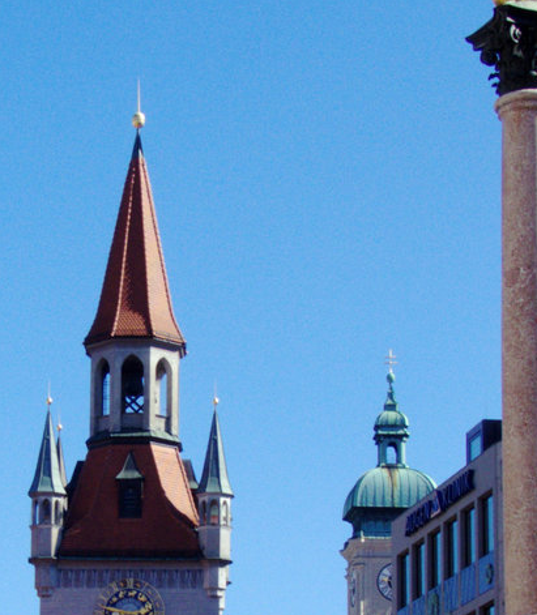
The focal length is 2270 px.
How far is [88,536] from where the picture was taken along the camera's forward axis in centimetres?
7874

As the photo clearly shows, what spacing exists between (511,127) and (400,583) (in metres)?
39.7

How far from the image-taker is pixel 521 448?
69.1ft

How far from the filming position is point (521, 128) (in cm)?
2223

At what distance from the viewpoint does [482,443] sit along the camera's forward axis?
2140 inches

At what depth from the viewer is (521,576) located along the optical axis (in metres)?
20.9

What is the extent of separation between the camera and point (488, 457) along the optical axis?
51088mm

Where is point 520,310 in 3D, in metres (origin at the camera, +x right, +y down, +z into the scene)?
(2.38, 0.03, 21.61)

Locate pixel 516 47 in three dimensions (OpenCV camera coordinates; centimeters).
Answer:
(241, -252, 2239)

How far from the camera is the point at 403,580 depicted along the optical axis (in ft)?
199

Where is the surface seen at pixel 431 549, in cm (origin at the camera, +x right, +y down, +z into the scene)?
(411, 608, 5721)

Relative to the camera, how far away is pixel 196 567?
78.4 metres

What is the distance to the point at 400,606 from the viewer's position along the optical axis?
60.8 metres

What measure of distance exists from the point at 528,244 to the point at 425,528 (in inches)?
1444

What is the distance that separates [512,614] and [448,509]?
34.5 metres
